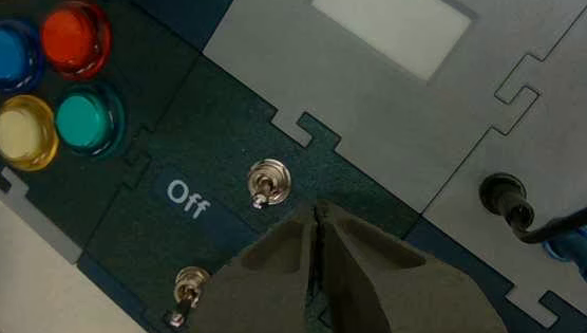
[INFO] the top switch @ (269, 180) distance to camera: 169 mm
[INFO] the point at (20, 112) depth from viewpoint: 188 mm
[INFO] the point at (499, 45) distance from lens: 145 mm
